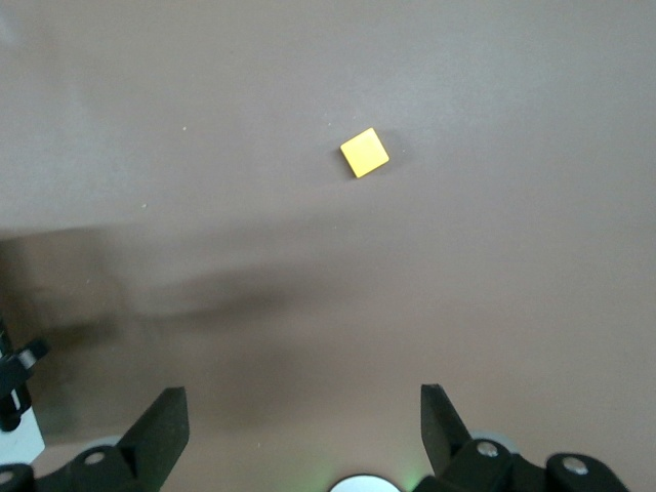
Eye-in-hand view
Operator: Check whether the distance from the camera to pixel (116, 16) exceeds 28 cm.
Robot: Yes
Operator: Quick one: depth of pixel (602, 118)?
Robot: Roughly 55.3 cm
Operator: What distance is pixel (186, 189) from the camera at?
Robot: Roughly 60.3 cm
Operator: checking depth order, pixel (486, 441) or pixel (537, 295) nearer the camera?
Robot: Pixel (486, 441)
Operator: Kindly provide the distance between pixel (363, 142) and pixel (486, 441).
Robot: Roughly 47.5 cm
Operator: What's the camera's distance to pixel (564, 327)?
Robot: Roughly 62.0 cm
